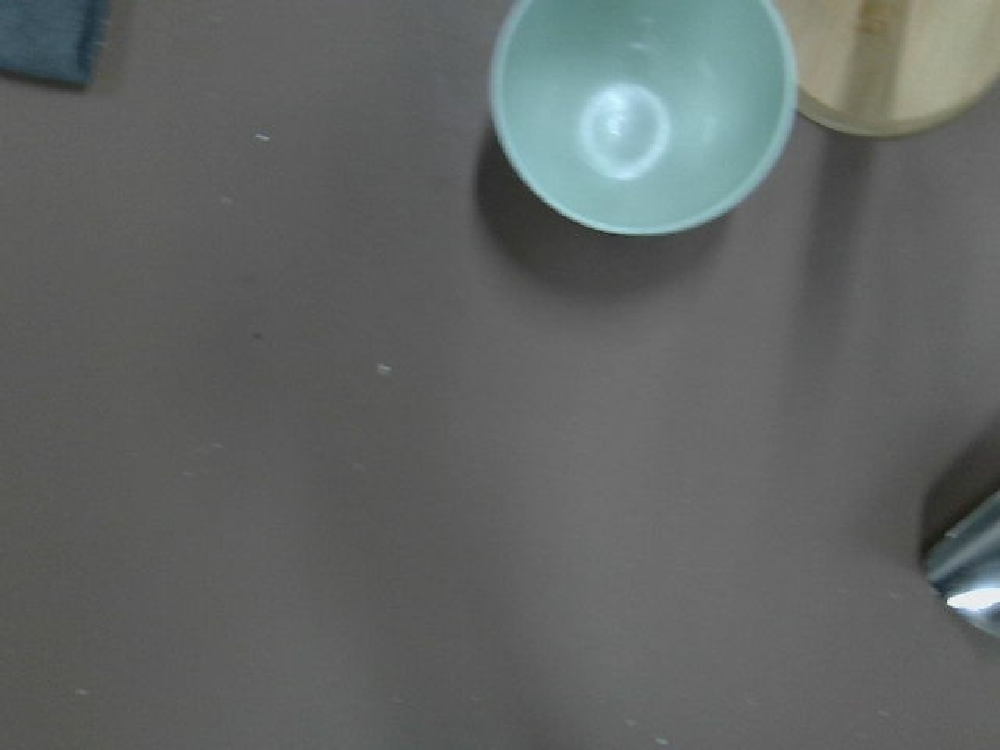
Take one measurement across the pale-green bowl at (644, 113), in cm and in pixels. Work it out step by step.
Physical size: about 13.3 cm
Edge pixels: (492, 117), (792, 117)
Size in the image = 792 - 492 = 300 px
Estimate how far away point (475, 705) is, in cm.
37.9
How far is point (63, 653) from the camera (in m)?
0.379
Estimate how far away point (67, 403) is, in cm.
37.8
